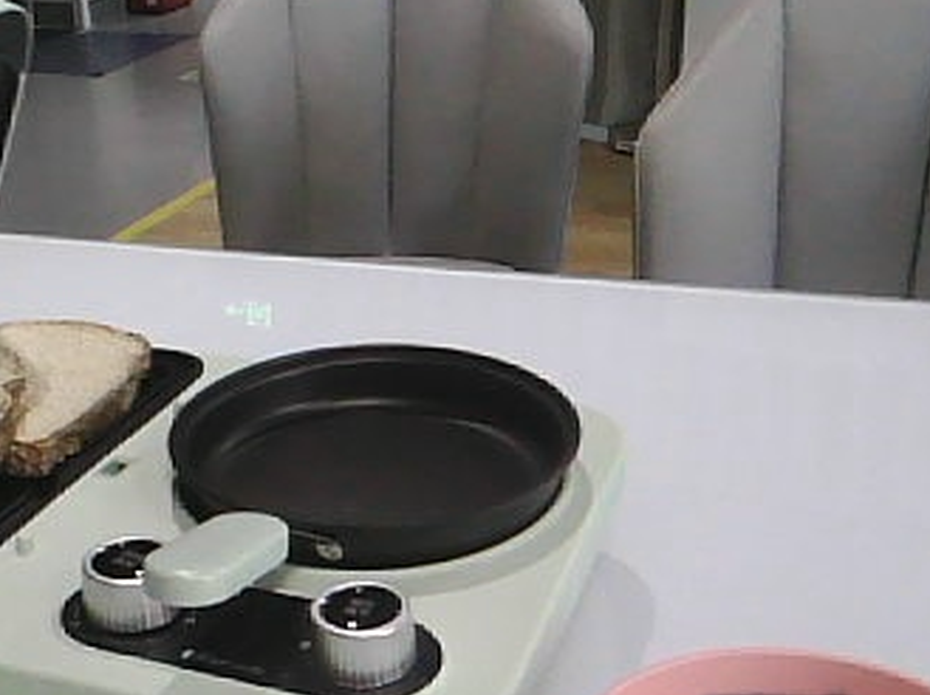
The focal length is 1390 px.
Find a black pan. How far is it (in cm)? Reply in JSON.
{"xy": [397, 453], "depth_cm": 58.1}
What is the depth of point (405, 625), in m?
0.428
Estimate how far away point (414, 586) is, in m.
0.477
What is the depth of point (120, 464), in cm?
57.6
